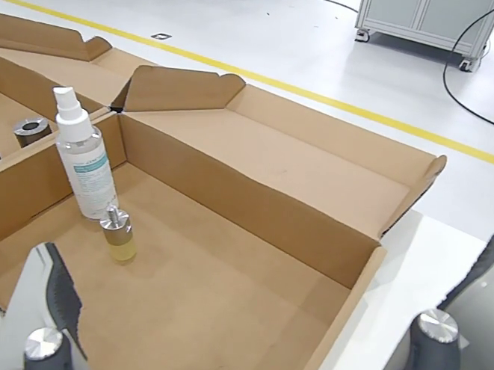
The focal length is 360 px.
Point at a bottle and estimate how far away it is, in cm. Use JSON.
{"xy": [81, 148], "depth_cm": 31.4}
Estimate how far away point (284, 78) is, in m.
2.147
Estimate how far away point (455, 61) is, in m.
2.704
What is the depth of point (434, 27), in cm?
254.9
